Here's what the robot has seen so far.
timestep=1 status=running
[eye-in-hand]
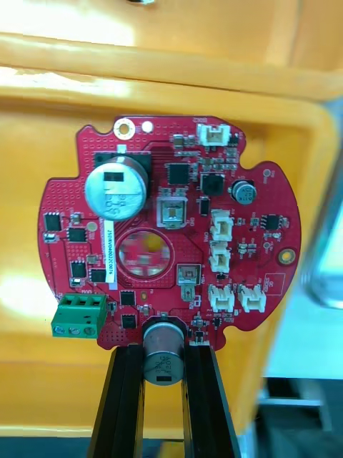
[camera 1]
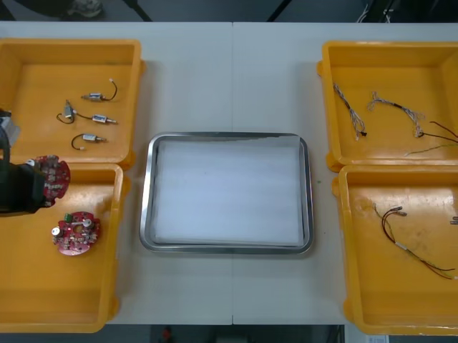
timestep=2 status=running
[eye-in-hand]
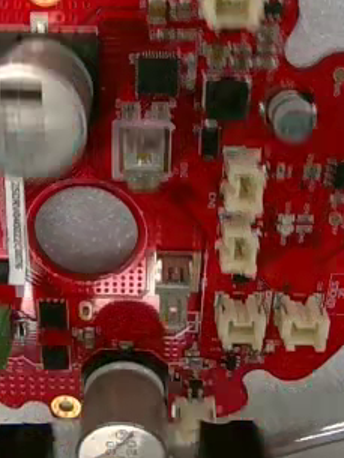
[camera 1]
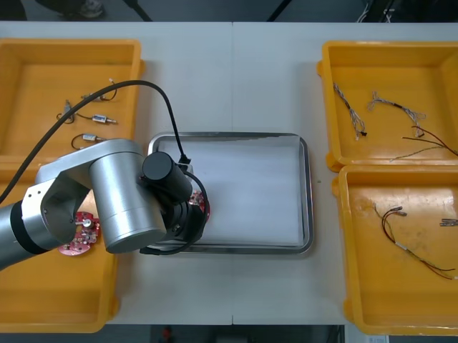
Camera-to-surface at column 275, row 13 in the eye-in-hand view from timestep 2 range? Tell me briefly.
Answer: I'd estimate 8.4 cm.
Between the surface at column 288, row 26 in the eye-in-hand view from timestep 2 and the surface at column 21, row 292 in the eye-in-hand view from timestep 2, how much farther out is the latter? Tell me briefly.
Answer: I'd say 2.3 cm.
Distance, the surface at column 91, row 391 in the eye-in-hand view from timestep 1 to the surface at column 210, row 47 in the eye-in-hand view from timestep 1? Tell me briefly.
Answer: Straight line: 33.2 cm.
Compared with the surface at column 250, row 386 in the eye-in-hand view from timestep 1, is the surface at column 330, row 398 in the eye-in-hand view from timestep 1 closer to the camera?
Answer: No
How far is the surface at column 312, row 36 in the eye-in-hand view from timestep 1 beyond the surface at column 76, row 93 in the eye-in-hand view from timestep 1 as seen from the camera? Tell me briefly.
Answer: Depth difference is 4.8 cm.
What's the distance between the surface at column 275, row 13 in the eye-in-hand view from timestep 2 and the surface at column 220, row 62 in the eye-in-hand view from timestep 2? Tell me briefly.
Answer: roughly 1.1 cm
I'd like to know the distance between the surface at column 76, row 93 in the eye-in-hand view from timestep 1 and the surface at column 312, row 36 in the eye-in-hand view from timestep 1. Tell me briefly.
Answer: About 17.7 cm.
